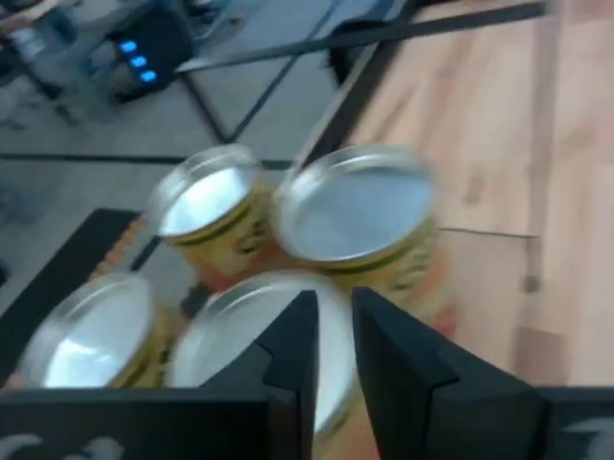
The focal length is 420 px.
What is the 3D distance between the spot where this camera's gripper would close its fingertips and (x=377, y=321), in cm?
2.7

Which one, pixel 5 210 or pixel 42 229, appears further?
pixel 5 210

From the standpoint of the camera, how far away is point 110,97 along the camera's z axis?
3.297 metres

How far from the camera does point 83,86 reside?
2.919m

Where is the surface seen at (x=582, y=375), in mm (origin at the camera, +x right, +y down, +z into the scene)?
(154, 81, 233)

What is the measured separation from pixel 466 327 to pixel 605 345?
0.278ft

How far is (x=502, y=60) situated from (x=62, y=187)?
8.987ft

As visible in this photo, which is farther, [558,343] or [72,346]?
[558,343]

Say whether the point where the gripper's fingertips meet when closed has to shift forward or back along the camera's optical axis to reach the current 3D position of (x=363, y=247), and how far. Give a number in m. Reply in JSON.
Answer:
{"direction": "forward", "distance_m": 0.049}

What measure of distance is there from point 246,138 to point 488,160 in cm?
190.5

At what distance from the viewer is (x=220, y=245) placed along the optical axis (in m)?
0.212

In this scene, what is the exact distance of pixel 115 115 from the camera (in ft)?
9.932

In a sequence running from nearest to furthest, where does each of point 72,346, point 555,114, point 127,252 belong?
point 72,346
point 555,114
point 127,252

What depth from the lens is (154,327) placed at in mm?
172

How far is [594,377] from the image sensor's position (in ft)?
0.755

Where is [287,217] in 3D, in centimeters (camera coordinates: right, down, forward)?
(-0.9, -0.5, 18.4)

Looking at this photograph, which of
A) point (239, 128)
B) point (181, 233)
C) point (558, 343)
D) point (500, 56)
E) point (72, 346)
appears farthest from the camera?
point (239, 128)

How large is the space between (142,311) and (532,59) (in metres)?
0.448

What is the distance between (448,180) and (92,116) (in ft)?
11.375

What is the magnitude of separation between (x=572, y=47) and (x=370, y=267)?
0.406 m

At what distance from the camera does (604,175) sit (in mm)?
311

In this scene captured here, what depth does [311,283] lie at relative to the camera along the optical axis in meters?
0.163

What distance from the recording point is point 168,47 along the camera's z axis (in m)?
3.029

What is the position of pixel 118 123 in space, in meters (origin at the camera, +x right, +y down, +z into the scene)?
(-1.344, -0.760, 2.906)

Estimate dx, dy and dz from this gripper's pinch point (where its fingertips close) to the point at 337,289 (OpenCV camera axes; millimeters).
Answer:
(5, 4, 57)

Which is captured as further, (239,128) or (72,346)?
(239,128)

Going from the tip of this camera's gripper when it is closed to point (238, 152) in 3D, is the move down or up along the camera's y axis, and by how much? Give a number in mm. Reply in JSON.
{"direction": "up", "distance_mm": 65}
